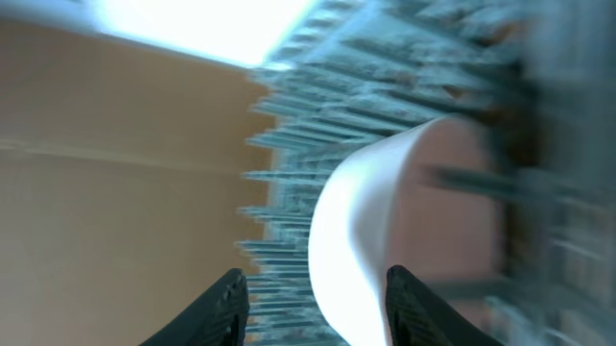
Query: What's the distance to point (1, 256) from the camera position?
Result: ~48.1cm.
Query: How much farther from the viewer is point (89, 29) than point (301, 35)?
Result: ~19.2cm.
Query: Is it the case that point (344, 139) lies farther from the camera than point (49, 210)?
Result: No.
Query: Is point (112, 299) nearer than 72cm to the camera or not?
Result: Yes.
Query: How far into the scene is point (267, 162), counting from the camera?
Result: ~66.8cm.
